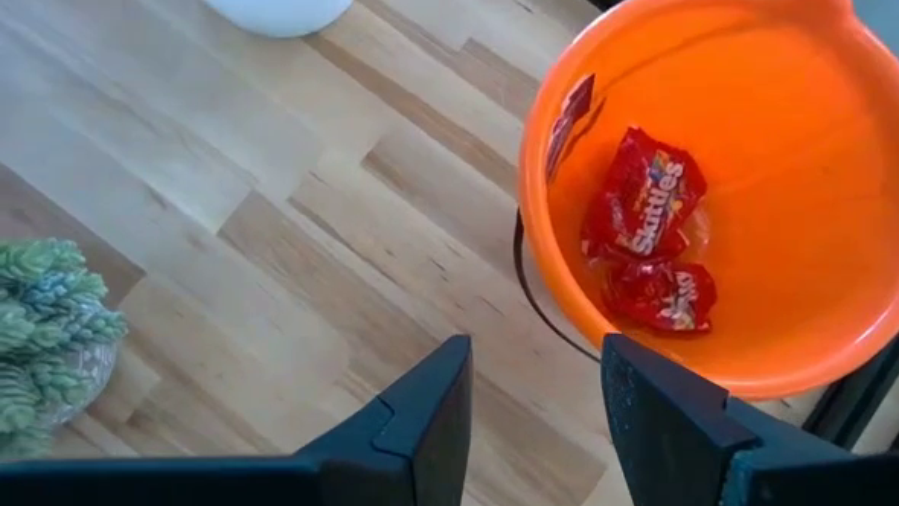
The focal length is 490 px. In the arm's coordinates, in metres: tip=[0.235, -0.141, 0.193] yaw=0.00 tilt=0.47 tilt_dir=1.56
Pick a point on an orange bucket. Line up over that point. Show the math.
Orange bucket: pixel (733, 179)
Where the gripper would land: (513, 335)
Offset right in the image: about 0.130 m
Offset up in the image: about 0.092 m
Image right, in the arm's axes = (cos(yaw), sin(yaw)) = (cos(0.00), sin(0.00)) = (1.000, 0.000)
Image up, in the arm's axes = (-sin(yaw), cos(yaw)) = (0.000, 1.000)
Move = offset right * image right + offset up * image up = 0.130 * (1.000, 0.000) + 0.092 * (0.000, 1.000) = (0.130, 0.092) m
Goal = tip + move = (0.235, -0.141) + (0.130, 0.092) = (0.365, -0.049) m
Length of the move = sqrt(0.130^2 + 0.092^2) = 0.159 m
Lined up to begin with (within 0.02 m)? 0.159 >= 0.02, so no
